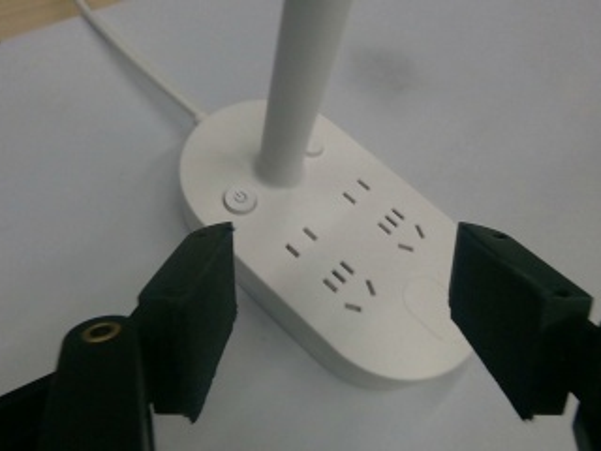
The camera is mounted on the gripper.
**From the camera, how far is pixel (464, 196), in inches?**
10.5 inches

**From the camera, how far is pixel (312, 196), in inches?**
8.2 inches

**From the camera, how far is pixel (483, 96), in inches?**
12.5 inches

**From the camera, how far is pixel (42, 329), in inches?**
7.3 inches

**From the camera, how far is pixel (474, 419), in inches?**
7.9 inches

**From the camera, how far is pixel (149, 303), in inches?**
2.7 inches

